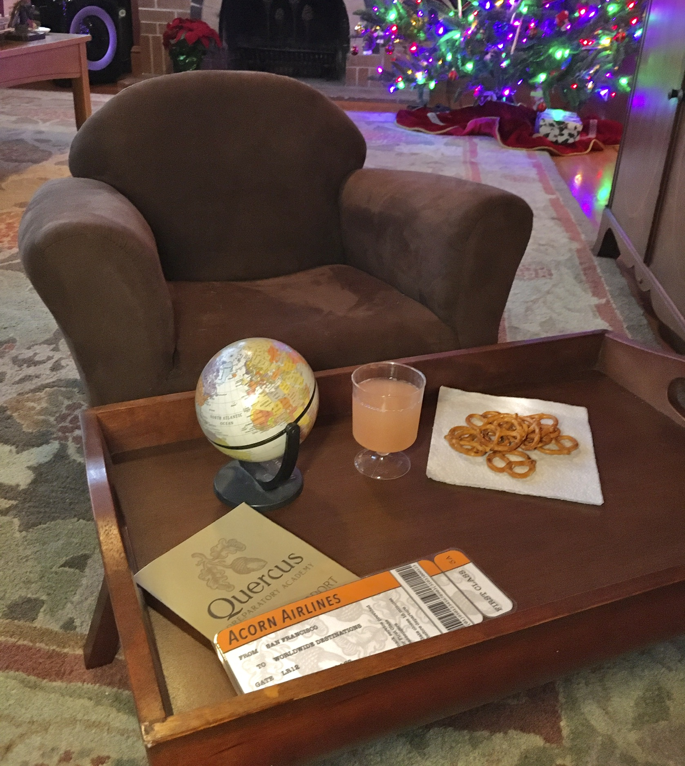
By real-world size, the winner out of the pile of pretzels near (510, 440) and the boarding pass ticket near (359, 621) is the boarding pass ticket.
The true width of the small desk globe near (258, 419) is 9 centimeters.
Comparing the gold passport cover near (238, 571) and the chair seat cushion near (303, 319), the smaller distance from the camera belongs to the gold passport cover.
